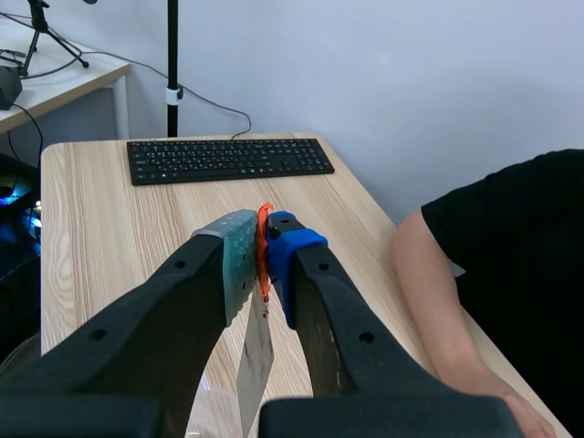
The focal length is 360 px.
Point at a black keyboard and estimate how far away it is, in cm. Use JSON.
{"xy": [167, 161], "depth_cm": 67.0}
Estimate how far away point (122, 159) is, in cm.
66.9
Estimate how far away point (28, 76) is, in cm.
77.3
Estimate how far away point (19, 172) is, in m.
0.918
